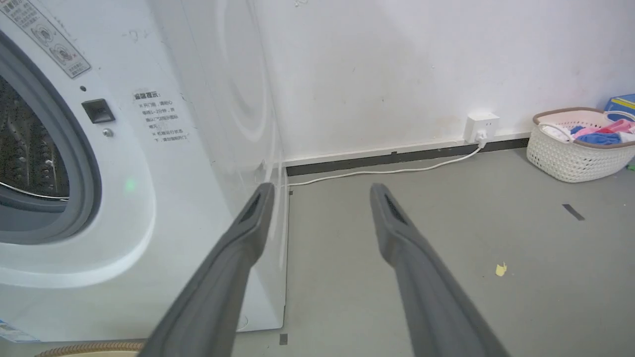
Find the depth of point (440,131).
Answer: 82.8 cm
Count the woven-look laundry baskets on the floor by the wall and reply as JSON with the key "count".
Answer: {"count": 1}
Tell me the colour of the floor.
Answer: Grey
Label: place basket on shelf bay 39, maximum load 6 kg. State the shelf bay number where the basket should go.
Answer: The basket should go on shelf bay 39.
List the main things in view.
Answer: A front-loading washing machine, a white cord plugged in at the wall, a basket holding colourful items, a yellow scrap on the floor and two gripper fingers are in view.
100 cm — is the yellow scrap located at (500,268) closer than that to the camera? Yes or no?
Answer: yes
